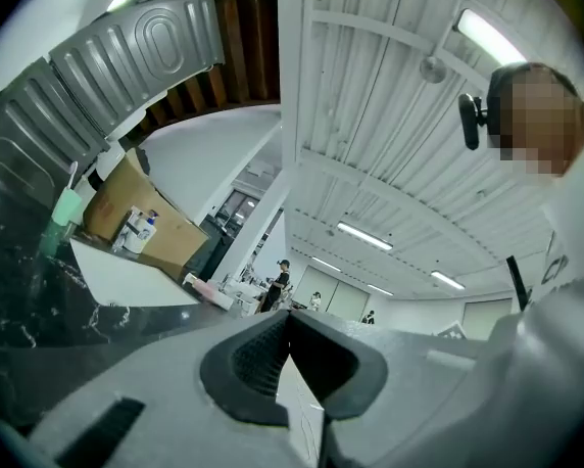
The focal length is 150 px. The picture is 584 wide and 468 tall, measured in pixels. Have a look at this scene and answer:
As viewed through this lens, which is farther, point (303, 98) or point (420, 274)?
point (420, 274)

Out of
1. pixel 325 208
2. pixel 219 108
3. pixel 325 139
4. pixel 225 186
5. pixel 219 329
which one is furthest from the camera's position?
pixel 325 208

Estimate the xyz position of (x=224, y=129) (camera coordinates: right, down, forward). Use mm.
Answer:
(-794, -1243, 1536)

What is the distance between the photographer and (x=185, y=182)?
1.235 metres

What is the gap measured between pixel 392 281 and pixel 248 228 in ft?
17.411

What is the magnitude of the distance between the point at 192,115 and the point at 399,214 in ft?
11.153

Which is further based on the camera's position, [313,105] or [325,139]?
[325,139]

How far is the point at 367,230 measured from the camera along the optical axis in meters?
3.247

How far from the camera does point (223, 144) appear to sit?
4.669 ft

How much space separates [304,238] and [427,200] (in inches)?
148.88

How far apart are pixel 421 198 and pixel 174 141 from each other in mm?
3479

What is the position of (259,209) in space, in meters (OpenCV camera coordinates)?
(-0.449, -0.338, 2.122)

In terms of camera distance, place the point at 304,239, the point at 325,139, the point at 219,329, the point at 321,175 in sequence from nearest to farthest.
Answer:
1. the point at 219,329
2. the point at 325,139
3. the point at 321,175
4. the point at 304,239

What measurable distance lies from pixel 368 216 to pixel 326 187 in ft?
3.276

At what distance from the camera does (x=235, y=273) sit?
1805 millimetres

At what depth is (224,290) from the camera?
1232 millimetres

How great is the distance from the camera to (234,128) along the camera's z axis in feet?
5.041

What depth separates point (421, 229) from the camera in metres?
2.361

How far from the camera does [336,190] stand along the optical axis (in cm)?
267.7

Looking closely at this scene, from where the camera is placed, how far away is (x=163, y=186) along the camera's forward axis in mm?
1217

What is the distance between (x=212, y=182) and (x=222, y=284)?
984mm

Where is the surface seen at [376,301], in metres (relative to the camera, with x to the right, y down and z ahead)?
(3.229, 2.590, 5.239)
